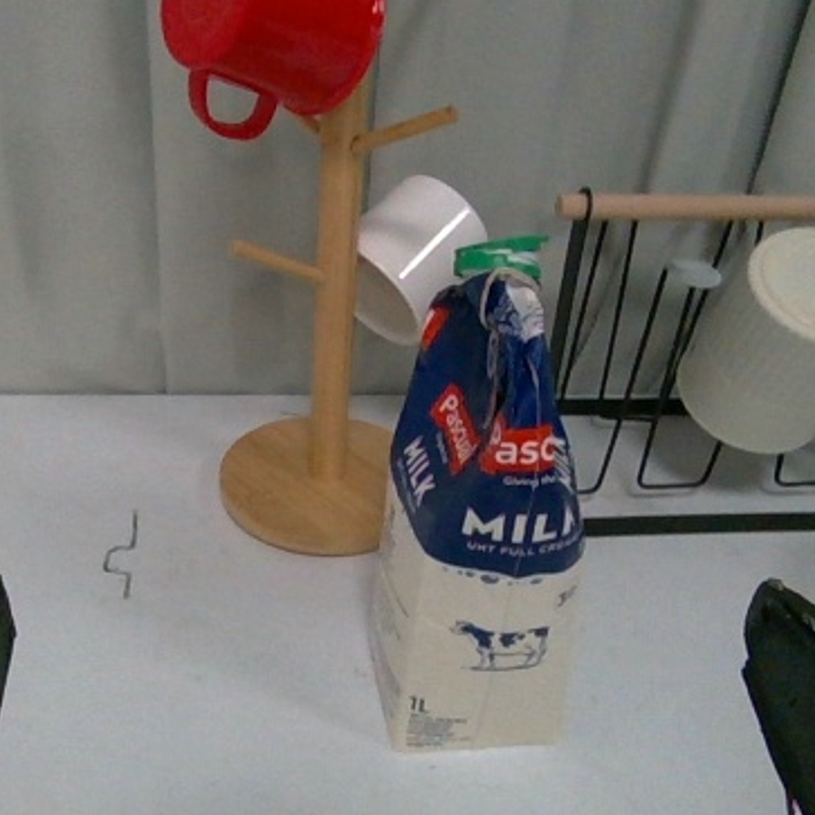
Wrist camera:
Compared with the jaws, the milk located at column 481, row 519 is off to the right.
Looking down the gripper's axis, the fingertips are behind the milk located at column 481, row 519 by 6.8 inches.
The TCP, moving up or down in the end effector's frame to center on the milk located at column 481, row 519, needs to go 4.9 inches down.
